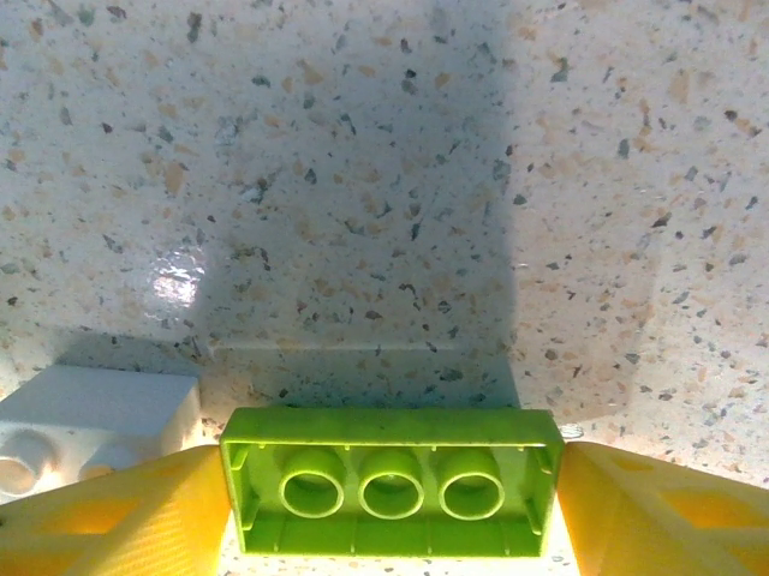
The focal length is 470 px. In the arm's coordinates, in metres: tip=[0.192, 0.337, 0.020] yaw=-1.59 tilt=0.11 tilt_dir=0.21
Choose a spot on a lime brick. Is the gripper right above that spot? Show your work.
Lime brick: at (392, 480)
Going straight down, the gripper lands at: (393, 467)
Offset right in the picture ≈ 0.000 m
Offset up in the picture ≈ -0.006 m
Picture right, in the arm's axes = (cos(yaw), sin(yaw)) = (cos(-1.59), sin(-1.59)) = (-0.019, -1.000)
Picture up, in the arm's axes = (-sin(yaw), cos(yaw)) = (1.000, -0.019)
Move = offset right · picture right + offset up · picture up = 0.000 · (-0.019, -1.000) + (-0.006) · (1.000, -0.019) = (-0.006, 0.000) m
New position = tip + move = (0.192, 0.337) + (-0.006, 0.000) = (0.186, 0.337) m
Length of the move = √((-0.006)² + 0.000²) = 0.006 m
Lined up (within 0.02 m)? 0.006 < 0.02, so yes
